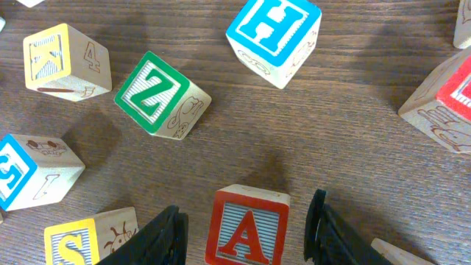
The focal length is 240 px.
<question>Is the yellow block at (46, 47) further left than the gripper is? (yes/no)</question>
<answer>Yes</answer>
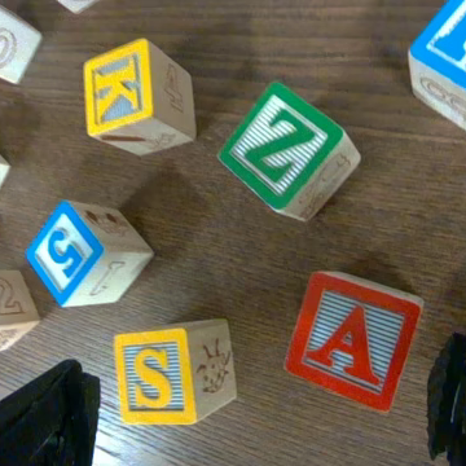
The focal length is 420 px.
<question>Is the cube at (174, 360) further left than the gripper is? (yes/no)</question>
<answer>Yes</answer>
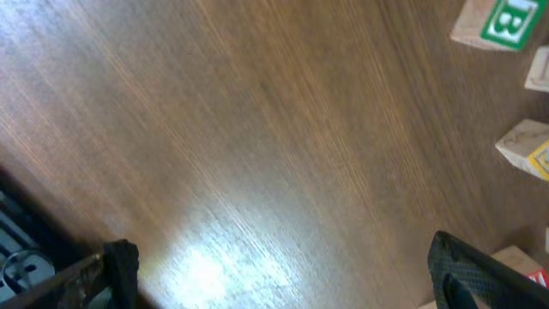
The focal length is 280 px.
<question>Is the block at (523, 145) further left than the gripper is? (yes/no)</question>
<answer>No</answer>
